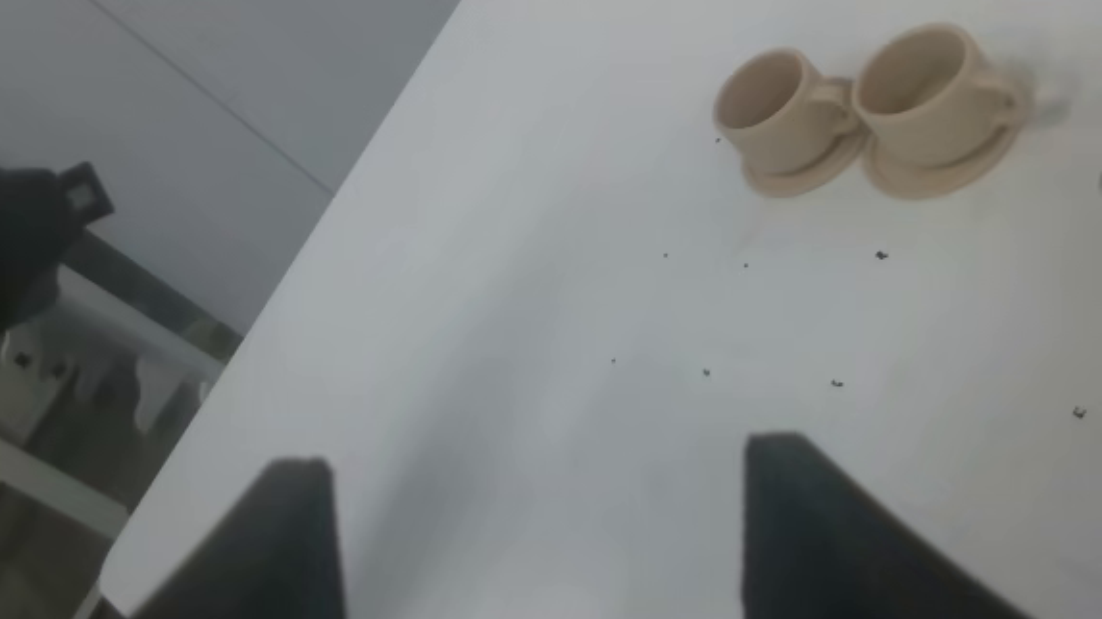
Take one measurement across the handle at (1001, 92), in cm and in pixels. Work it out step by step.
Real size ≈ 2.8 cm
Edges: (990, 70), (1017, 124)
Size in the image = sqrt((1017 - 990)^2 + (124 - 70)^2) = 60 px
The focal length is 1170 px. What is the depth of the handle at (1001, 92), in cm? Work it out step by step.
Depth = focal length * real size / size in the image = 1170 * 2.8 / 60 = 54.6 cm
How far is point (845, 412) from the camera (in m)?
0.492
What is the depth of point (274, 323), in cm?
92.5
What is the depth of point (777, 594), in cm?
10.8
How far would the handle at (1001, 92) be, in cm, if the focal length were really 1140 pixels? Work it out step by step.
Depth = focal length * real size / size in the image = 1140 * 2.8 / 60 = 53.2 cm
